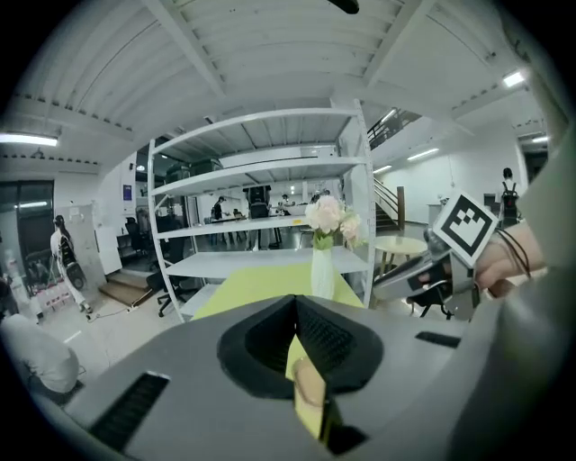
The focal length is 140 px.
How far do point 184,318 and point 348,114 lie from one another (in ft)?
8.543

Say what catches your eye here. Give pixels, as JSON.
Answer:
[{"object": "container", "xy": [308, 388]}]

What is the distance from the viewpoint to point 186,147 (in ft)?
3.377

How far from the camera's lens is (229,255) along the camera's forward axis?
1.507 m

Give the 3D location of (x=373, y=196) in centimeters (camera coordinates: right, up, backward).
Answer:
(62.3, 25.1, -91.7)

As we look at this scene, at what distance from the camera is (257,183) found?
146.3 centimetres

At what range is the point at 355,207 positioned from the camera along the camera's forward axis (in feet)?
4.345

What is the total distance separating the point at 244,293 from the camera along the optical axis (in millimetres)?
549

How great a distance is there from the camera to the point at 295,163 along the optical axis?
897mm

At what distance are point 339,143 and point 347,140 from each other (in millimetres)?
133

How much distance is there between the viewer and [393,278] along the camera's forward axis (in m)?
0.170

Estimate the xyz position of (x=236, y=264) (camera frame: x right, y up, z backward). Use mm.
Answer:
(-519, -330, -1229)

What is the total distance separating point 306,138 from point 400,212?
3641mm

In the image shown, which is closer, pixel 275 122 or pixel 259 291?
pixel 259 291

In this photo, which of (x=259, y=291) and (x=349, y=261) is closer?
(x=259, y=291)

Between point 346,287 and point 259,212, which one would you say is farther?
point 259,212

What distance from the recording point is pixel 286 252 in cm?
150.8

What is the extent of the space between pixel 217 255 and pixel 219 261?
25.2cm
